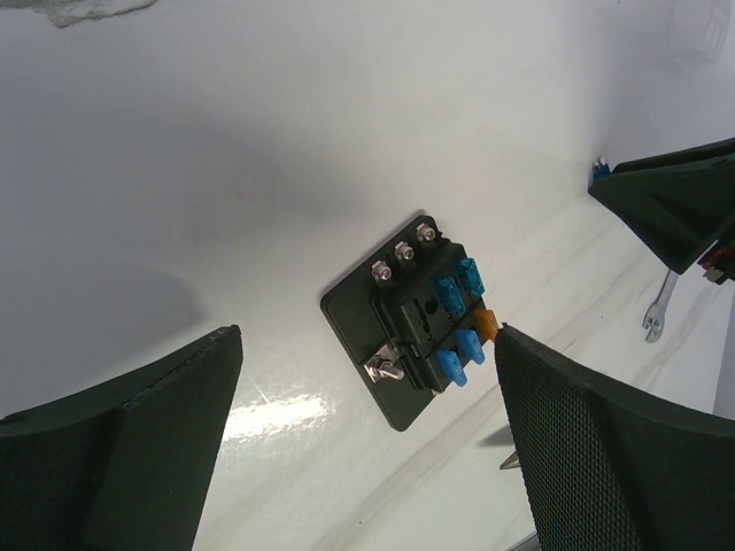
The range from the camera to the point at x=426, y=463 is 24.5 cm.
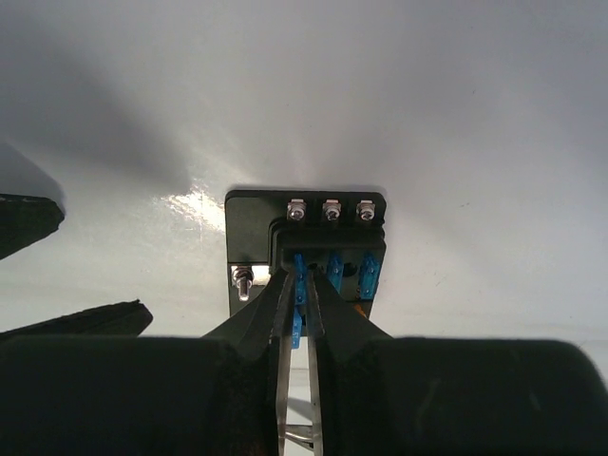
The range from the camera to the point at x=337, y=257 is 15.1 cm.
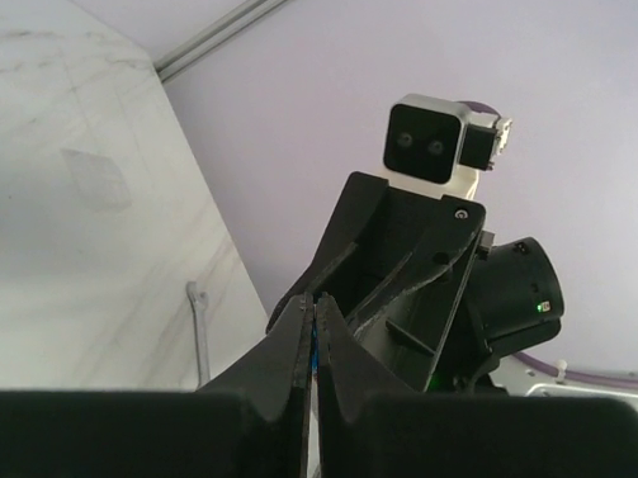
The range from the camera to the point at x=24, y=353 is 35.2 cm.
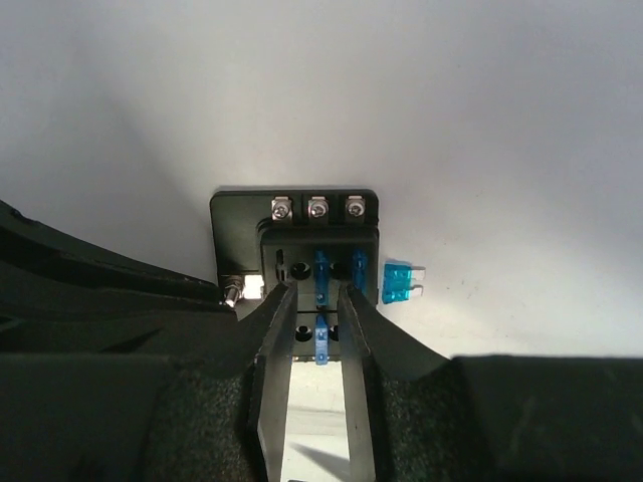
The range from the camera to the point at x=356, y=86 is 14.6 cm.
